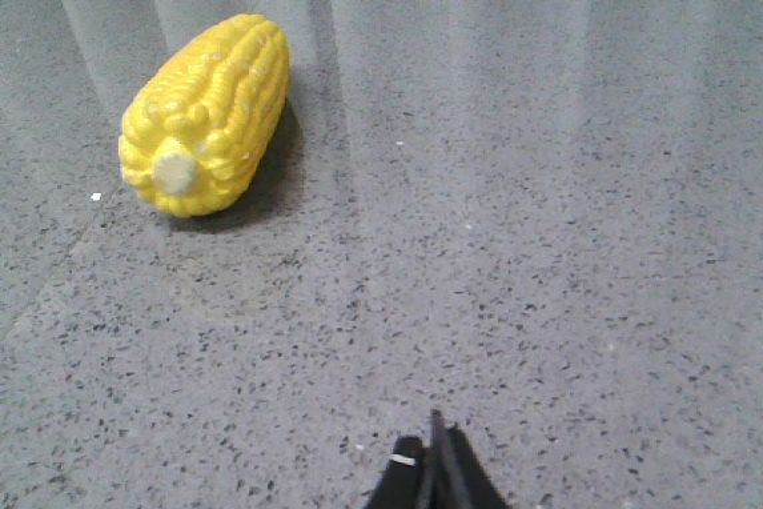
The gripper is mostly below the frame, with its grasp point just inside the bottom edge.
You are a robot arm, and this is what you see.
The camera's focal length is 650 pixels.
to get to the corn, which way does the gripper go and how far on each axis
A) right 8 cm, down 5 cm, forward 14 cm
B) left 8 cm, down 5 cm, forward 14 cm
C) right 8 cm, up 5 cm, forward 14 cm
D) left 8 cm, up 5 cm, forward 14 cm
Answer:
D
